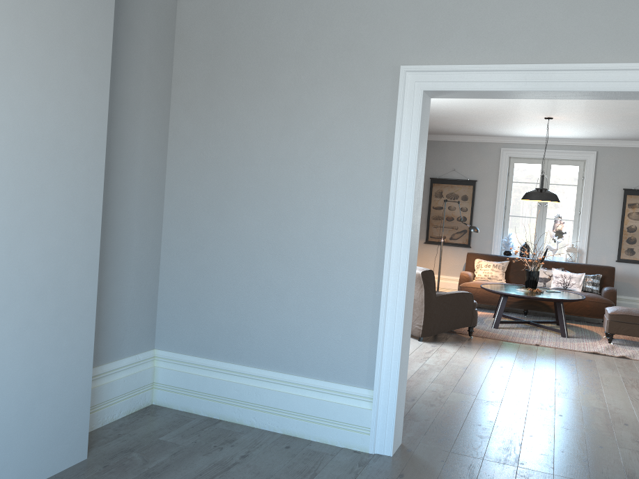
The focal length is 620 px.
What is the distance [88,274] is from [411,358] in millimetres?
3630

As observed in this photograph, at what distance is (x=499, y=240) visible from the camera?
10250mm

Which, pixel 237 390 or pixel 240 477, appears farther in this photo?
pixel 237 390

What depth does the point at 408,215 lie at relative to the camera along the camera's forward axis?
3.46m

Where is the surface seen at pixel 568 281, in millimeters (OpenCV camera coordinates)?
(3619, 606, 9008)

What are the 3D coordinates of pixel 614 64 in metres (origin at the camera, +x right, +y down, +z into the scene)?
(1.45, -0.86, 3.05)

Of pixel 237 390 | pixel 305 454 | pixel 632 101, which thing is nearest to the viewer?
pixel 305 454

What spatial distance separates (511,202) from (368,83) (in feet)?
23.9

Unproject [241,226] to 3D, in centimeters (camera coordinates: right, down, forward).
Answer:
(-49, -8, 386)

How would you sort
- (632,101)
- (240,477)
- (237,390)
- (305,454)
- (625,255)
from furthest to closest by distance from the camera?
(625,255)
(632,101)
(237,390)
(305,454)
(240,477)

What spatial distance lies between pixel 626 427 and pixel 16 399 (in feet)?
12.9

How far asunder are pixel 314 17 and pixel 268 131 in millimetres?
725

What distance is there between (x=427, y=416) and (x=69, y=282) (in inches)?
101

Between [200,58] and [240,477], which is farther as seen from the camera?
[200,58]

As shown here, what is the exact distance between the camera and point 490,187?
10.3m

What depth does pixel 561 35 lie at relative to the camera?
3169mm

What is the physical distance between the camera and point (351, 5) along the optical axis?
3.57 meters

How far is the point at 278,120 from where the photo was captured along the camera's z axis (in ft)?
12.3

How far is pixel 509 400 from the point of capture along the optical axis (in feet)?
15.8

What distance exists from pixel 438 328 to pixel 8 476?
16.0 ft

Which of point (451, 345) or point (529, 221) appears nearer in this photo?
point (451, 345)

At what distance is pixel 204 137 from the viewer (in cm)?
394

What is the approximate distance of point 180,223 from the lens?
4.02 metres
